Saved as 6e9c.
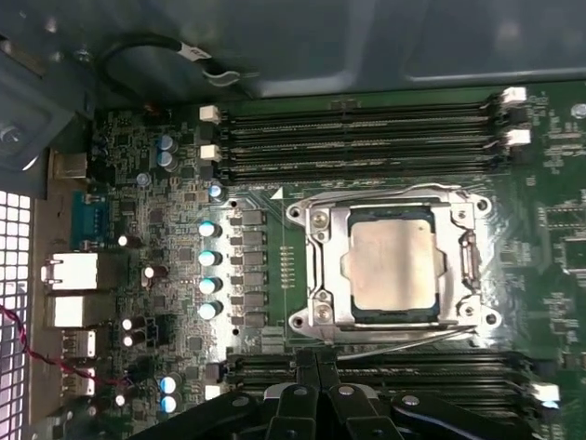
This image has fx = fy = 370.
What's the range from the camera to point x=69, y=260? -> 16.8 cm
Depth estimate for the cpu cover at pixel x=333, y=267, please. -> 18.2 cm
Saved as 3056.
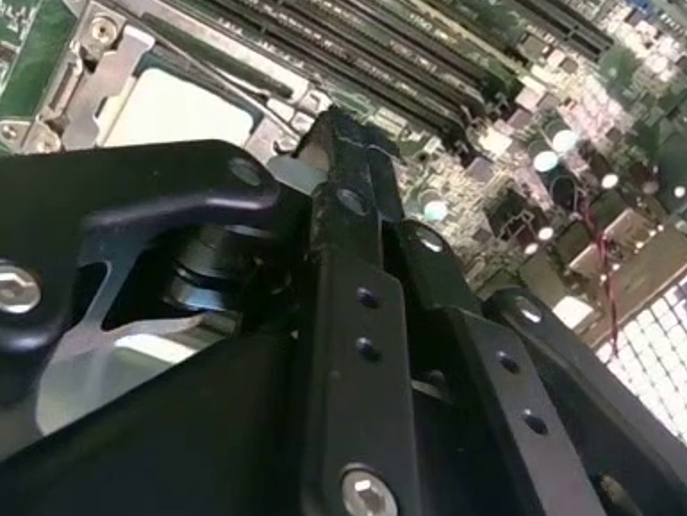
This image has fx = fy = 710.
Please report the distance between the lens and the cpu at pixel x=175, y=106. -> 21.6 cm
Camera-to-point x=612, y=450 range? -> 10.1 cm
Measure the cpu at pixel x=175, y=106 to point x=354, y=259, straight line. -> 13.7 cm
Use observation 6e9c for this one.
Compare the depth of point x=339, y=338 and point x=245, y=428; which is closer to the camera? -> point x=245, y=428
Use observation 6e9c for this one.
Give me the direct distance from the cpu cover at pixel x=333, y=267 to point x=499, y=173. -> 9.7 cm
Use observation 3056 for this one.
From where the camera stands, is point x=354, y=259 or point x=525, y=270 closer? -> point x=354, y=259
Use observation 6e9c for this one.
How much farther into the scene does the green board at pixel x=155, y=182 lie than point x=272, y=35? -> 4.7 cm
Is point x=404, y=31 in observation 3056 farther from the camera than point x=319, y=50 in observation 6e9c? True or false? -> true
